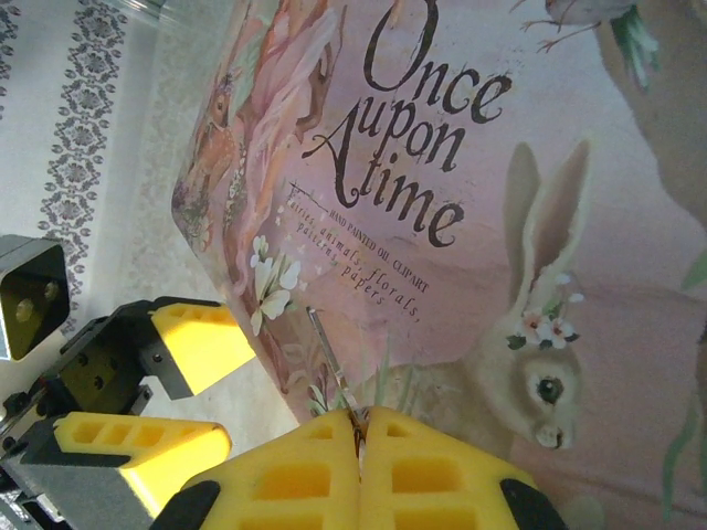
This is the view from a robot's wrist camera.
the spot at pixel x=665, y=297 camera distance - 6.4 cm
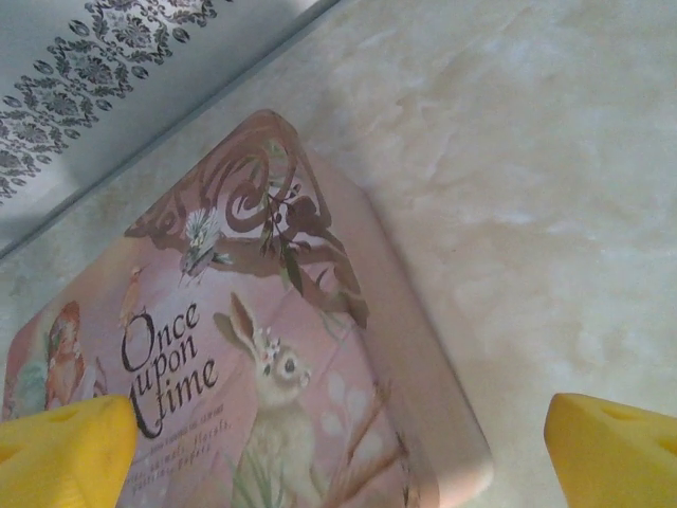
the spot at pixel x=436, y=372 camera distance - 18.3 cm
